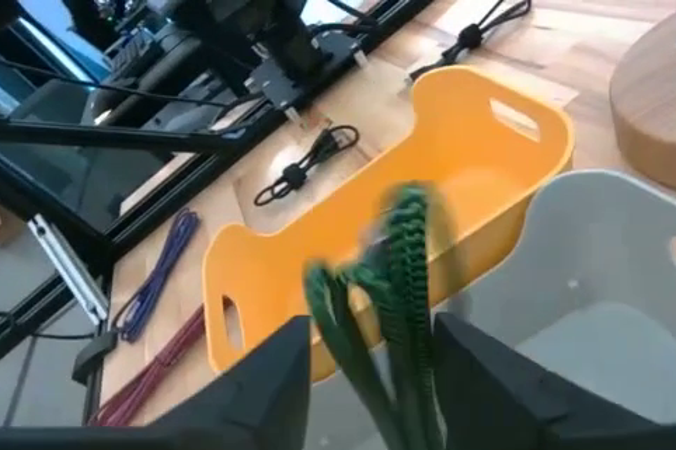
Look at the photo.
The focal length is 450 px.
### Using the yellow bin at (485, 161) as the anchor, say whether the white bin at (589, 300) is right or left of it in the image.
Right.

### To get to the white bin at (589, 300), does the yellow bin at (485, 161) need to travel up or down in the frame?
Down.

